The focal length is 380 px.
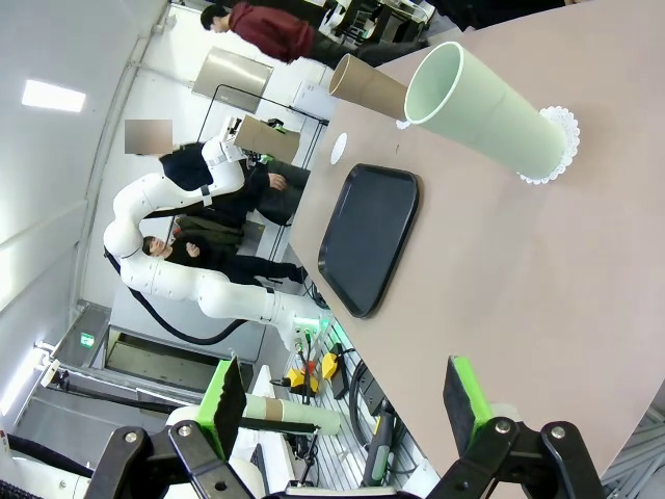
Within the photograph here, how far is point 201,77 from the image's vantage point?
3792 mm

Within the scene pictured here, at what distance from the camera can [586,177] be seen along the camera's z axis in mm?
301

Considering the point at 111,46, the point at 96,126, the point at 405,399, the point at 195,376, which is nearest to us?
the point at 405,399

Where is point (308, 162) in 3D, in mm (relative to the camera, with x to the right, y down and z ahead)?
(-301, -1150, 4393)

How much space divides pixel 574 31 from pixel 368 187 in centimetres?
50.5

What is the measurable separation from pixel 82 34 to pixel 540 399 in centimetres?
336.9

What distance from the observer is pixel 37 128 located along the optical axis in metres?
2.037

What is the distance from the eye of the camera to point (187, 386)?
4.986 metres

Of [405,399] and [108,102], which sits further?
[108,102]

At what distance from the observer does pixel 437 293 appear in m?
0.479

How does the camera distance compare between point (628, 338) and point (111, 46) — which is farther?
point (111, 46)

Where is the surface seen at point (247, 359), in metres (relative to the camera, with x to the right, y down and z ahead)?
(-1.137, 1.325, 4.818)

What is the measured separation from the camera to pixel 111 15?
237.3 cm

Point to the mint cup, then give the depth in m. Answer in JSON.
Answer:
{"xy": [483, 109], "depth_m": 0.285}

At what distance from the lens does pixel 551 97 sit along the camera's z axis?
1.178ft

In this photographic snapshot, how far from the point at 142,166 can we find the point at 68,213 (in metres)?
1.110

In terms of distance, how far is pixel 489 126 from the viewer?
0.983 ft

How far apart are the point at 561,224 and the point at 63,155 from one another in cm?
360.3
